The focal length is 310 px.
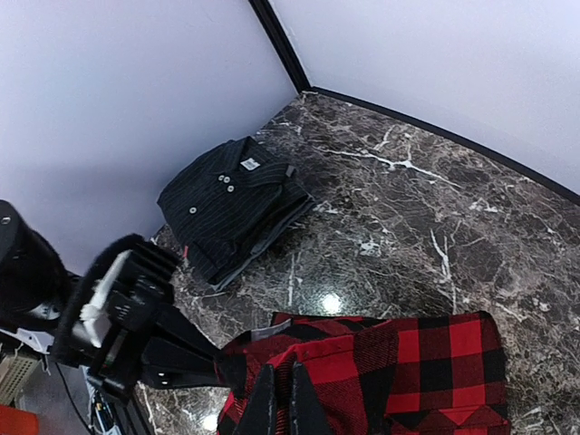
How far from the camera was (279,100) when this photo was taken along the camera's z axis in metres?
0.76

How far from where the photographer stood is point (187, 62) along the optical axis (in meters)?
0.57

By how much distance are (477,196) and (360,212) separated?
0.609 ft

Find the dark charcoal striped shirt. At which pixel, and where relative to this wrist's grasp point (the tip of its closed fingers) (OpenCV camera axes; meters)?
(236, 208), offset (-0.077, -0.067, 0.420)

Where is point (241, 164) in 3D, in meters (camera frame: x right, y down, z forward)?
(-0.074, -0.098, 0.560)

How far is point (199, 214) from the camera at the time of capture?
0.53m

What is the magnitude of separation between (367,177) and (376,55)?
230mm

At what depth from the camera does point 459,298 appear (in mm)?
340

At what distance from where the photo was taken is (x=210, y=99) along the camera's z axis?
0.64 m

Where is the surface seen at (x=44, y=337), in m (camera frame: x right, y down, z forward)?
(-0.382, 0.193, 0.373)

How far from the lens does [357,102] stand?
2.039 ft

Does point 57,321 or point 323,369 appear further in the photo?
point 57,321

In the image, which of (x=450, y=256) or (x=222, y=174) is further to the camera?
(x=222, y=174)

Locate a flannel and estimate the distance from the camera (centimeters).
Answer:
[417, 372], 30.9 centimeters

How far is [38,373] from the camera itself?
0.59 meters

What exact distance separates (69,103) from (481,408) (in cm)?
77.8

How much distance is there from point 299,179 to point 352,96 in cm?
26.2

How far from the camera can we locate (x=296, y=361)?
10.1 cm

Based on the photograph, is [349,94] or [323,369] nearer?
[323,369]
